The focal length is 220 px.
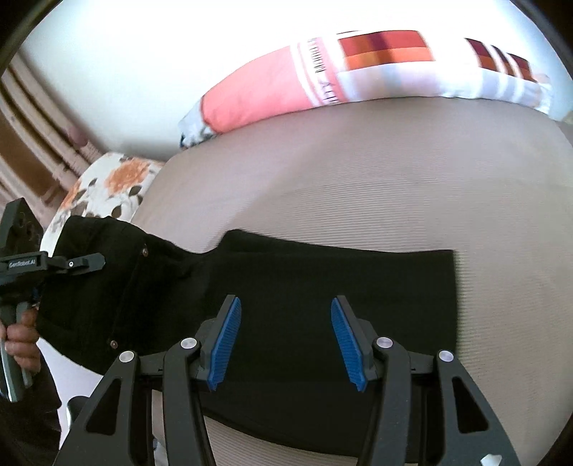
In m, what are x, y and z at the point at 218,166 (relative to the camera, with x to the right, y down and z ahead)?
(-0.146, -0.169, 0.449)

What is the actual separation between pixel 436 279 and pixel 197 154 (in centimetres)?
61.1

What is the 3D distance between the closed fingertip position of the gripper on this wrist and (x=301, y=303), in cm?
9.1

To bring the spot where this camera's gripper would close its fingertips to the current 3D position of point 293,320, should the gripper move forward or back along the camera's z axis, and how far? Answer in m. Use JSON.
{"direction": "forward", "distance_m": 0.080}

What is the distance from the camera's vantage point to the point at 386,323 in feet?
0.576

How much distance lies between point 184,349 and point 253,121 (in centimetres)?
54.4

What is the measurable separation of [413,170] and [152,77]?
0.757 meters

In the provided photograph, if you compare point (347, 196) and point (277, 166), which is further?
point (277, 166)

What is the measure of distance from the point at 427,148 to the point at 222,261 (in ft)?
1.084

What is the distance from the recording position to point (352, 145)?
315mm

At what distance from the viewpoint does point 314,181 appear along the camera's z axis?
1.007 feet

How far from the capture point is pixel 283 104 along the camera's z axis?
417 millimetres

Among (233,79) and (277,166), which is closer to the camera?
(277,166)

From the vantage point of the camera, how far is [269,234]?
0.948ft

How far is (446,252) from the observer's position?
0.179 metres

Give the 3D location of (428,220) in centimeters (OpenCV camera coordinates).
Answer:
(16.0, -2.6, 20.7)

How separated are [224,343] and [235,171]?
380mm

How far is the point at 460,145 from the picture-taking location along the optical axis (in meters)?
0.229

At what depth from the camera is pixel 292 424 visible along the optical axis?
15.4cm

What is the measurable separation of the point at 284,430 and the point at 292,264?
0.574ft

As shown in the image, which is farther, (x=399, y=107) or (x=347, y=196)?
(x=399, y=107)

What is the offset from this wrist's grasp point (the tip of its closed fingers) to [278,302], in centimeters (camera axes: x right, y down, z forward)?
(-0.8, 2.4, 9.5)

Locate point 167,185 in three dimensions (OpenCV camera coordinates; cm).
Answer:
(-32.6, -16.3, 53.5)

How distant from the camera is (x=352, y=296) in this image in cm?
20.0

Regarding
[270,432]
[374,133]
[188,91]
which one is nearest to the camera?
[270,432]

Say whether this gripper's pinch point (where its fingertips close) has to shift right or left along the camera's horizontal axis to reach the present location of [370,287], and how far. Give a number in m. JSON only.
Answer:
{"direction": "right", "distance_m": 0.080}

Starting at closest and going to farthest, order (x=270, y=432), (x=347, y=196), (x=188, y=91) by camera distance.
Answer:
(x=270, y=432) → (x=347, y=196) → (x=188, y=91)
